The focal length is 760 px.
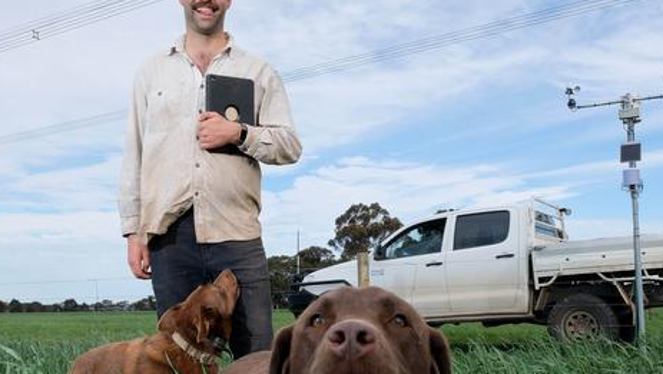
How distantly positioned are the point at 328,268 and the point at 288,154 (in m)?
10.5

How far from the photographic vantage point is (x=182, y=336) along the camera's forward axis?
4.06 meters

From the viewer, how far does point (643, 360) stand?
5520 mm

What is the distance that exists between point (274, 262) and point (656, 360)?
98.3 feet

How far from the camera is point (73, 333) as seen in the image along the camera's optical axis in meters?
17.5

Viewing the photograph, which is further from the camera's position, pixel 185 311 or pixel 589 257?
pixel 589 257

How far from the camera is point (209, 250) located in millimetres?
3815

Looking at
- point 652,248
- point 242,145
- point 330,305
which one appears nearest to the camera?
point 330,305

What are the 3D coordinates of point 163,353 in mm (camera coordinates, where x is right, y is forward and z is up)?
(-906, 4070, -898)

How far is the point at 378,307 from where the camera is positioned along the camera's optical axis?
205 cm

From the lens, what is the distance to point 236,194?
12.3 ft

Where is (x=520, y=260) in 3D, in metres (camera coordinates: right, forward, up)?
(3.06, 12.21, -1.18)

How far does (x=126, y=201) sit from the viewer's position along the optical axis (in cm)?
398

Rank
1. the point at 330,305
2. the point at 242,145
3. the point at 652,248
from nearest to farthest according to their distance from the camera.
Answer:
the point at 330,305 < the point at 242,145 < the point at 652,248

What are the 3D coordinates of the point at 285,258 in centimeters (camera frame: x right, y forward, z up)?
(-230, 3794, -360)

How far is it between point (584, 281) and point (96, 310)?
36174 mm

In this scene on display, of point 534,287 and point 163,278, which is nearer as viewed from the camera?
point 163,278

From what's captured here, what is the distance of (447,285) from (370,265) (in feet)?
5.25

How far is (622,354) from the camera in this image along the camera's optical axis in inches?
249

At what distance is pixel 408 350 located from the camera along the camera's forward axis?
2.04 meters

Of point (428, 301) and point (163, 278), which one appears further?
point (428, 301)

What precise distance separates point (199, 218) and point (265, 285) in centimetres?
55

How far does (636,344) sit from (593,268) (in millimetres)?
4501
